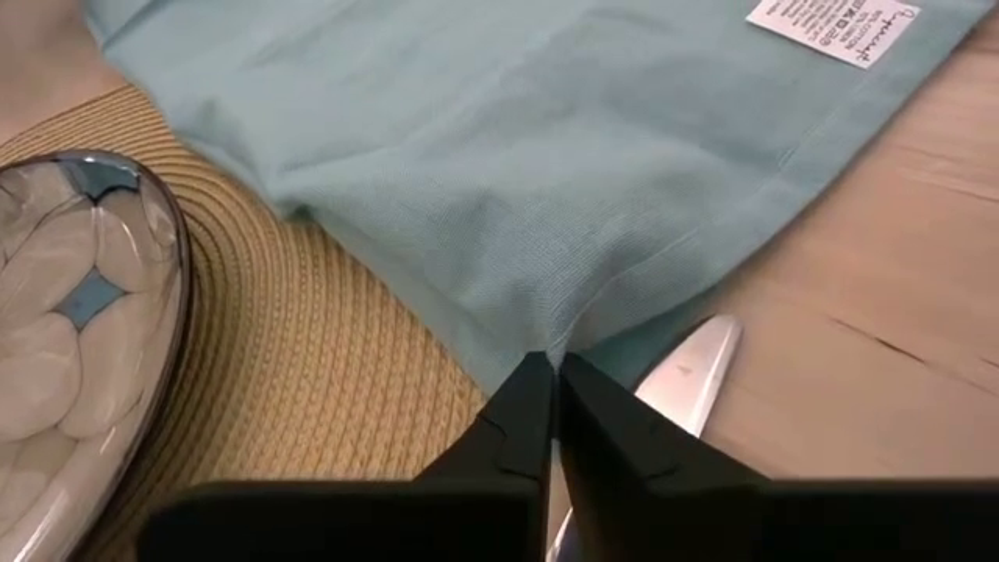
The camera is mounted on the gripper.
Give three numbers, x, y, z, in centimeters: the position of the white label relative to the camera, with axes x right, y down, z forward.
11.0, -8.2, 15.9
